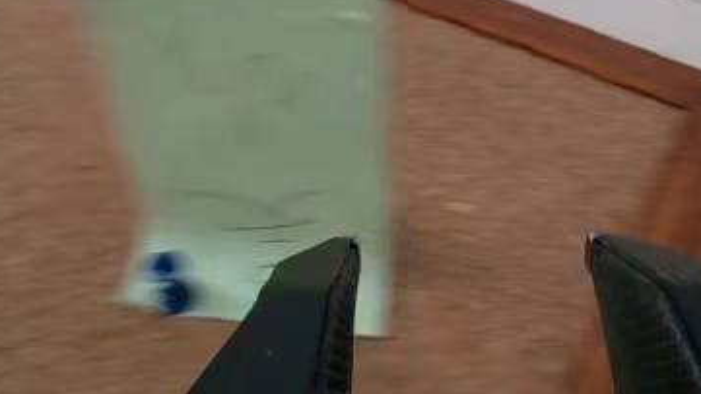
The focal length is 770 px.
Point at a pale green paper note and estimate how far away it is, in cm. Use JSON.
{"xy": [245, 76], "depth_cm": 13.0}
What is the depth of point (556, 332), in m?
0.15
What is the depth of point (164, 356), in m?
0.14
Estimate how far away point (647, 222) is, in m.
0.17
